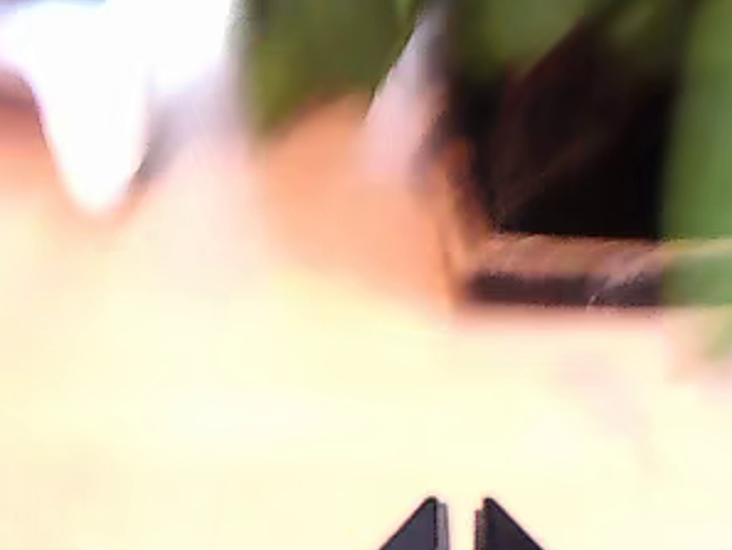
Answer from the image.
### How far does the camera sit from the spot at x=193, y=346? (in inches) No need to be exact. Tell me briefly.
The camera is separated from the spot at x=193, y=346 by 16 in.

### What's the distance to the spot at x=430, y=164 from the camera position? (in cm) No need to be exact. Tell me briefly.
The spot at x=430, y=164 appears at a camera distance of 47 cm.

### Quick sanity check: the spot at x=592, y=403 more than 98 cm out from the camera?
No

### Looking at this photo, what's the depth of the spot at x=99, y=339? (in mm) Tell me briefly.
The spot at x=99, y=339 lies at roughly 414 mm from the camera.

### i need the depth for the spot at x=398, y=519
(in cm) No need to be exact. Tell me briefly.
The depth of the spot at x=398, y=519 is 37 cm.

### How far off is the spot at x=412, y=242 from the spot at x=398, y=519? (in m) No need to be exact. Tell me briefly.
The 3D distance between the spot at x=398, y=519 and the spot at x=412, y=242 comes to 0.12 m.

